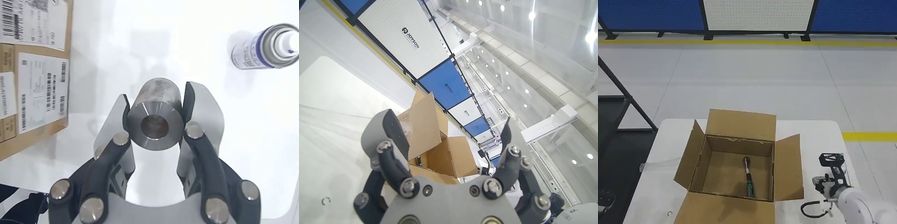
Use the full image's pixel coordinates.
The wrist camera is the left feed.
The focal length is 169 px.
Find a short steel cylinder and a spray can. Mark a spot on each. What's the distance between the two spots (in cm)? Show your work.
Short steel cylinder: at (155, 121), depth ≈ 10.9 cm
Spray can: at (259, 51), depth ≈ 17.6 cm
Difference in the image plane ≈ 12.6 cm
Depth difference = 17.6 − 10.9 = 6.7 cm
Total distance = √(difference in the image plane² + depth difference²) = √(12.6² + 6.7²) = 14.3 cm
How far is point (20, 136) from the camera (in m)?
0.207
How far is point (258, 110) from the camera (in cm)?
26.8
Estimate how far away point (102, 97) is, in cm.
29.2
